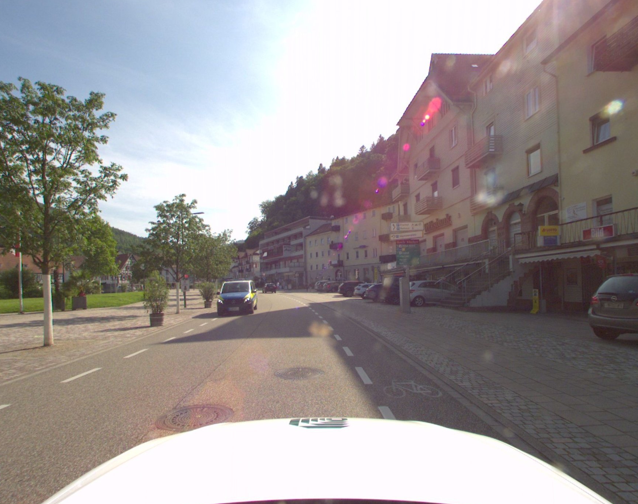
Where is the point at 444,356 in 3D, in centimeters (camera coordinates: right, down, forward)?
(256, 212, 717)

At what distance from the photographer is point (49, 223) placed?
1015 cm

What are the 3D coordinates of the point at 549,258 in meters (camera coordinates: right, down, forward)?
(9.96, 0.32, 15.60)

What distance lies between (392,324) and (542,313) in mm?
8305

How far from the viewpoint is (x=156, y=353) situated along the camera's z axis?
8.19m

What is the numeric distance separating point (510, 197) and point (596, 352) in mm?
17294

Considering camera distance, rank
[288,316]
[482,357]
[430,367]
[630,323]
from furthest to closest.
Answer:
[288,316]
[630,323]
[482,357]
[430,367]

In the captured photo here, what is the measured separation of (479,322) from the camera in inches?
487

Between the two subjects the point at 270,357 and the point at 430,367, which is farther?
the point at 270,357

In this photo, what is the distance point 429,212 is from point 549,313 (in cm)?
1806

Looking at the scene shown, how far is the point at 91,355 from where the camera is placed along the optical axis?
8.47 meters

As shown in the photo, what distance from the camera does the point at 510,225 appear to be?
22592mm

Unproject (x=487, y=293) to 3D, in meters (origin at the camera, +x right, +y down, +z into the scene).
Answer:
(8.25, 2.05, 17.45)

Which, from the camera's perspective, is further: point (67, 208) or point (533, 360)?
point (67, 208)

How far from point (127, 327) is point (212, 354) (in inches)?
348

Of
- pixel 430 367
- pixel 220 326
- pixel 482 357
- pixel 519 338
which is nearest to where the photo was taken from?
pixel 430 367

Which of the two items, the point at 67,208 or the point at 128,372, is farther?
the point at 67,208

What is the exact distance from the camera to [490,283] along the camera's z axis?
1740 cm

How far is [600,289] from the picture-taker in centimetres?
837

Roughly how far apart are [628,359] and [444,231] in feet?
84.8

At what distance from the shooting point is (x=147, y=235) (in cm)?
2055

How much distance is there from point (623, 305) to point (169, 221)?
69.2 ft

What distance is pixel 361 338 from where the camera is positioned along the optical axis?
9654mm
